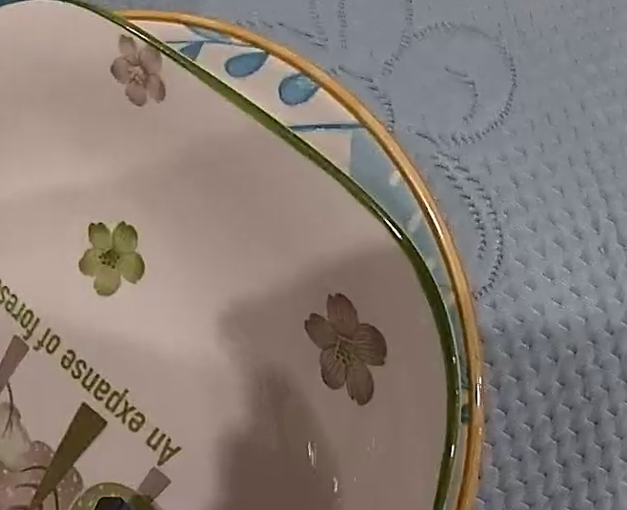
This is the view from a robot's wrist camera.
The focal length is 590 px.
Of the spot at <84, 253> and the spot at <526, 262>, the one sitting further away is the spot at <526, 262>.
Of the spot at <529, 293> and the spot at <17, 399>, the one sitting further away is the spot at <529, 293>.
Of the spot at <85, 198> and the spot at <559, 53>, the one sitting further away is the spot at <559, 53>.
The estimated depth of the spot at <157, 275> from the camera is 12 cm.
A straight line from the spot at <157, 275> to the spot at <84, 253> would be 2 cm long.
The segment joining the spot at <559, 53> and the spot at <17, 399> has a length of 18 cm.
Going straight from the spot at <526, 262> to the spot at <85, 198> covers 11 cm.
